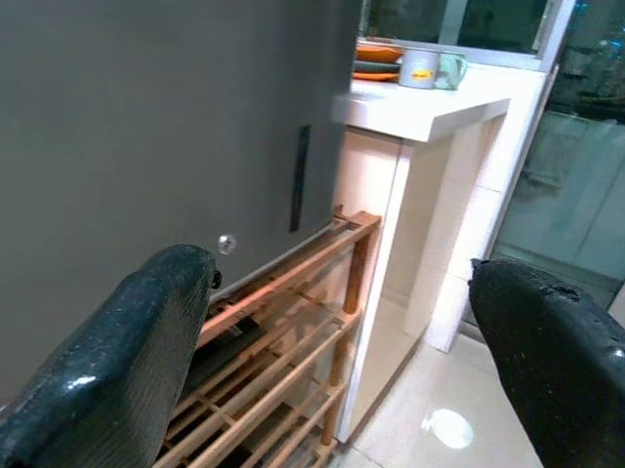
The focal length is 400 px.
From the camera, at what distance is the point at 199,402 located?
48.8cm

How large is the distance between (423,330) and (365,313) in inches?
18.64

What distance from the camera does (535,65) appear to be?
0.93m

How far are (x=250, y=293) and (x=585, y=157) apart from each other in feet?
3.46

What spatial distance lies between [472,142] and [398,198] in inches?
14.41

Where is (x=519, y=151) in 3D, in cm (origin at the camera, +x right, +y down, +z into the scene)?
(52.5, -19.3, 96.2)

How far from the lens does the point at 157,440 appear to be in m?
0.07

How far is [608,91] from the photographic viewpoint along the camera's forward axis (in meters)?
0.98

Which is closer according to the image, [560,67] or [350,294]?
[350,294]

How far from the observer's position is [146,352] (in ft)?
0.20

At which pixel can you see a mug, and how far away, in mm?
[420, 68], 858 mm

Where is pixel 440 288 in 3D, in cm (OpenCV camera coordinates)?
(37.3, 16.7, 109.3)

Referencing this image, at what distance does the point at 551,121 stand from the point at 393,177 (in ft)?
2.45

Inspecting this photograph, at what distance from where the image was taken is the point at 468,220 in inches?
40.39

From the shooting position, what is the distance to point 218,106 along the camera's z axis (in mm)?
294

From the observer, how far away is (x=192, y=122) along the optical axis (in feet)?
0.91

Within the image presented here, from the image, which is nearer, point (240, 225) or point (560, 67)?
point (240, 225)

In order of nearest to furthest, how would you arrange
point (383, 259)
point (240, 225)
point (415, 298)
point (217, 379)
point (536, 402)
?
point (536, 402), point (240, 225), point (217, 379), point (383, 259), point (415, 298)
